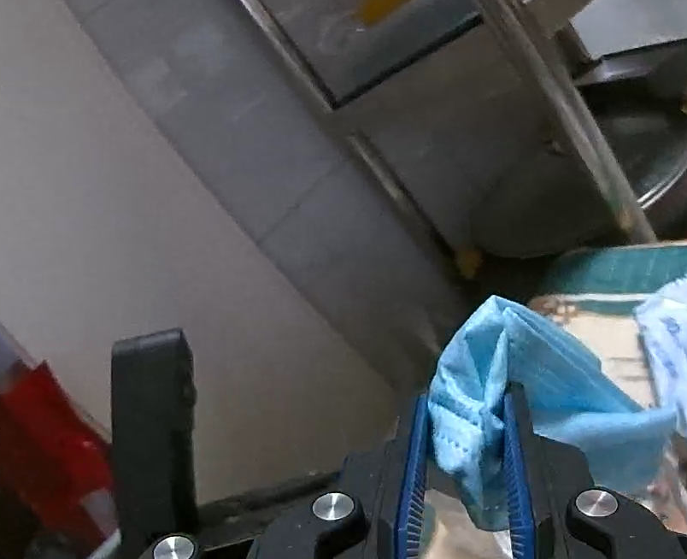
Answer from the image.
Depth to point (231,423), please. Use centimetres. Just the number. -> 64.5
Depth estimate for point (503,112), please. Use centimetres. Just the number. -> 85.3
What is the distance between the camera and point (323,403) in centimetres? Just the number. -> 70.5
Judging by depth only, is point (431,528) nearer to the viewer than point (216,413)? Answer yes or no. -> Yes
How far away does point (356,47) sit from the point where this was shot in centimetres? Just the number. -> 56.8
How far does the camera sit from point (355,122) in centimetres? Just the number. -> 65.2
